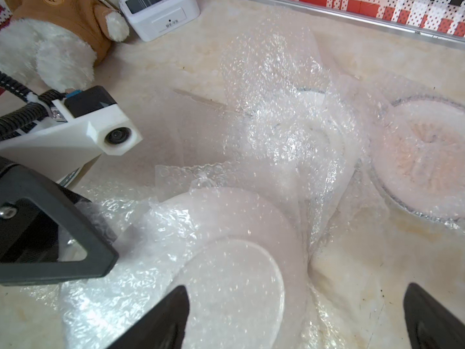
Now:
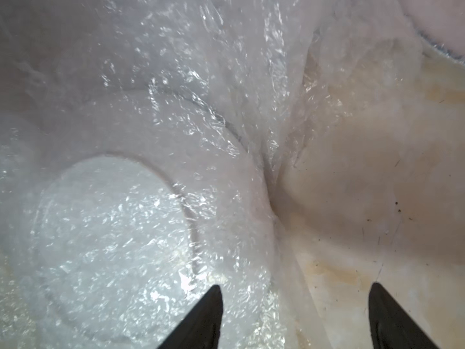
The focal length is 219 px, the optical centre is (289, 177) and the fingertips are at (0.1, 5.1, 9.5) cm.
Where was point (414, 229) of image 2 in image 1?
[393, 310]
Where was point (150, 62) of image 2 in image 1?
[263, 184]
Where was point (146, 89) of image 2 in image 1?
[256, 194]
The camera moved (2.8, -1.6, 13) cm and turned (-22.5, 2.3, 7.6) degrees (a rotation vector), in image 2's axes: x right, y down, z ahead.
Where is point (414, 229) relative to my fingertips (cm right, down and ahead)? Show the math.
In image 1: (393, 310)
Lens distortion: small
Without the rotation = (393, 310) rotated by (22.5, -2.3, -7.6) degrees = (379, 198)
Parallax in x = 379 - 414 = -35 px
Pixels from centre = 379 - 289 = 90 px
Depth = (focal length * move right - pixels from centre * move ahead) / parallax = (219 * 2.8 - 90 * 13) / (-35) = (613.2 - 1170) / (-35) = -556.8 / (-35) = 15.9 cm
Right of the camera ~ 9.1 cm
Down from the camera ~ 3.5 cm
Offset = (right, down, depth) - fingertips = (9.1, 3.5, 15.9) - (0.1, 5.1, 9.5) = (9.0, -1.6, 6.4) cm
Between the fingers? no
